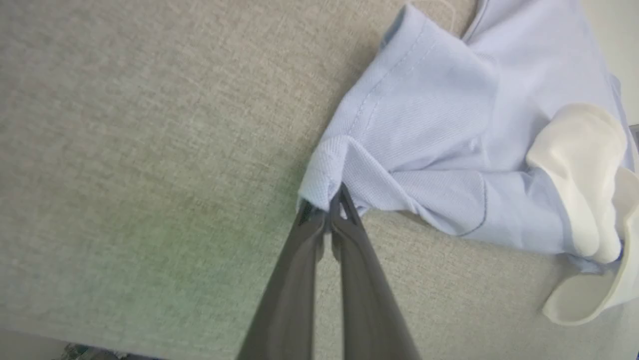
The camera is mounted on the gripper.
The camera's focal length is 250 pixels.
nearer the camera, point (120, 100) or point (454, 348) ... Point (120, 100)
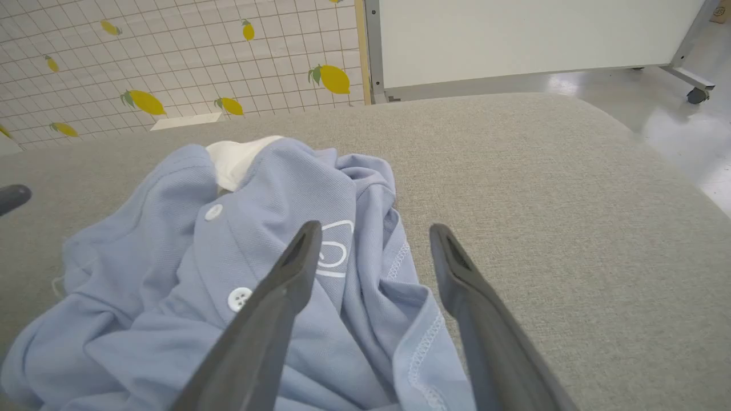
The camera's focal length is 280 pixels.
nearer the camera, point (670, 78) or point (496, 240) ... Point (496, 240)
